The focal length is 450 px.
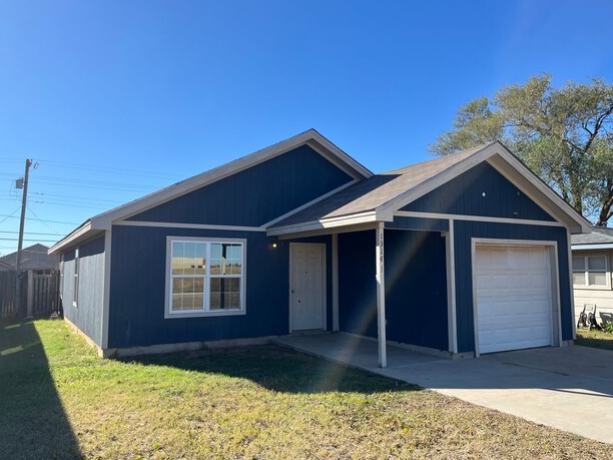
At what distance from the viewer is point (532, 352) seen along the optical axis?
30.8ft

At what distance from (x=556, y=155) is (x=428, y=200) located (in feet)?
60.5

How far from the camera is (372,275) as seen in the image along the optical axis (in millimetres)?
10630

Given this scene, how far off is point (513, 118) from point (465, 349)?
21239mm

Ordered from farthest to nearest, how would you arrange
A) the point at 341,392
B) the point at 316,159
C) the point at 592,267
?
the point at 592,267 > the point at 316,159 > the point at 341,392

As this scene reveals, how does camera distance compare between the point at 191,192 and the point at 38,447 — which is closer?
the point at 38,447

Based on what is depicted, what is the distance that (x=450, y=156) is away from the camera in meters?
9.90

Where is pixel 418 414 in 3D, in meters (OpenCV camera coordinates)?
(1.30, 2.15, 5.31)

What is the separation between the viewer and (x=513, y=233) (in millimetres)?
9605

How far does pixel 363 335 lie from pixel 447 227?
3.73 m

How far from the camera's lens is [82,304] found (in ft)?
36.9

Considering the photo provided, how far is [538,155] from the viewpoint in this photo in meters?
23.5

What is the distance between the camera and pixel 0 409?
555cm

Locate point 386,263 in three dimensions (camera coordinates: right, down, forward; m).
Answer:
(1.77, 0.73, 10.10)

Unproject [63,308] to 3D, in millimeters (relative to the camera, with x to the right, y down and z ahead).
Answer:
(-8543, 2746, 15863)

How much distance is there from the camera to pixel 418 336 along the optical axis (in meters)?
9.31

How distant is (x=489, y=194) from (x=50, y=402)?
8.36 m

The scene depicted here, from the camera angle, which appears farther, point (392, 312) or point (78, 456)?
point (392, 312)

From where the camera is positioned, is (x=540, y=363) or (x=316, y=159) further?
(x=316, y=159)

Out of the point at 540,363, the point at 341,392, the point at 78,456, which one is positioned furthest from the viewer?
the point at 540,363

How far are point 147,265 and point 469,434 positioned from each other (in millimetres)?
6774

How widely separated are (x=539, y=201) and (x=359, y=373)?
19.1ft

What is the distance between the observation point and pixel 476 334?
8753mm
